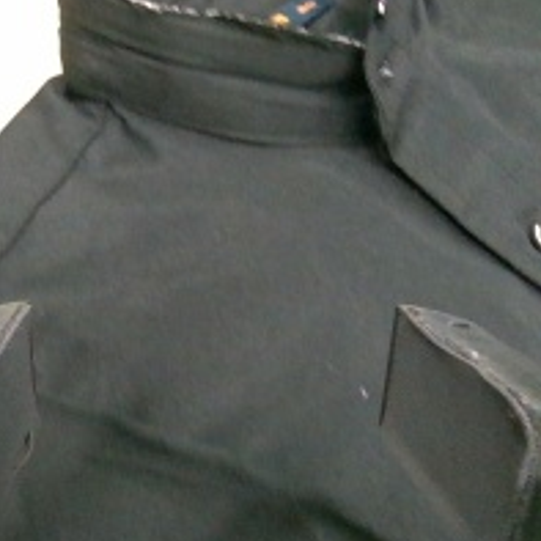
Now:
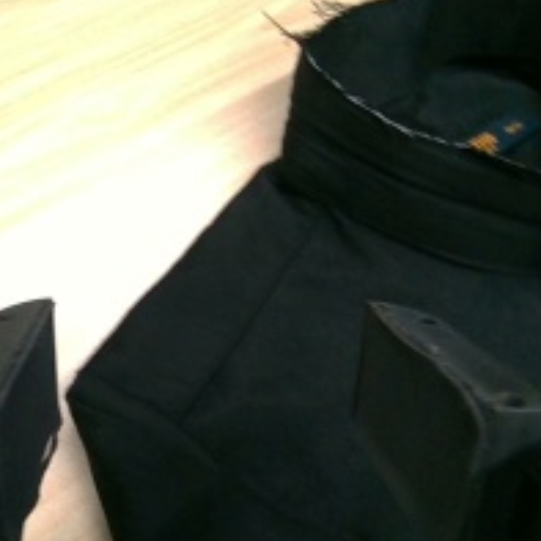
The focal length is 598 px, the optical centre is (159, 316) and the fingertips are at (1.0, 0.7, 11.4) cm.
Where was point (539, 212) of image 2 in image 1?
[319, 76]
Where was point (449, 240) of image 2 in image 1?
[232, 119]
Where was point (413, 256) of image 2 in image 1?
[202, 143]
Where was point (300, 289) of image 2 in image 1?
[86, 189]
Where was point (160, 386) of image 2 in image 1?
out of view
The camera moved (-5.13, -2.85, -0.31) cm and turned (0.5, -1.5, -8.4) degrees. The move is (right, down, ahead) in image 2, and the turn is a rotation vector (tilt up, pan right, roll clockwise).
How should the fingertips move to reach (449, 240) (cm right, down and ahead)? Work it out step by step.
Match in image 1: (232, 119)
Lens distortion: small
With the camera's turn undone = (232, 119) rotated by (-0.5, 1.5, 8.4) degrees = (275, 138)
Disparity in x = 275 - 449 = -174 px
Pixels from centre = 275 - 159 = 116 px
Depth = (focal length · move right - pixels from centre · move ahead) / disparity = (598 · (-5.13) - 116 · (-0.31)) / (-174) = (-3067.74 - (-35.96)) / (-174) = -3031.78 / (-174) = 17.4 cm
Right of the camera = (x - centre x) · depth / focal length = (449 - 159) · 17.4 / 598 = 8.4 cm
Down from the camera = (y - centre y) · depth / focal length = (240 - 316) · 17.4 / 598 = -2.2 cm
From the fingertips = (right, down, depth) - fingertips = (8.4, -2.2, 17.4) - (1.0, 0.7, 11.4) = (7.4, -2.9, 6.0) cm
Between the fingers? no
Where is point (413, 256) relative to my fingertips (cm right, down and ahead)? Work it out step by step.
Match in image 1: (202, 143)
Lens distortion: small
With the camera's turn undone = (202, 143) rotated by (-0.5, 1.5, 8.4) degrees = (242, 157)
Disparity in x = 242 - 413 = -171 px
Pixels from centre = 242 - 159 = 83 px
Depth = (focal length · move right - pixels from centre · move ahead) / disparity = (598 · (-5.13) - 83 · (-0.31)) / (-171) = (-3067.74 - (-25.73)) / (-171) = -3042.01 / (-171) = 17.8 cm
Right of the camera = (x - centre x) · depth / focal length = (413 - 159) · 17.8 / 598 = 7.6 cm
Down from the camera = (y - centre y) · depth / focal length = (256 - 316) · 17.8 / 598 = -1.8 cm
From the fingertips = (right, down, depth) - fingertips = (7.6, -1.8, 17.8) - (1.0, 0.7, 11.4) = (6.6, -2.5, 6.4) cm
Between the fingers? no
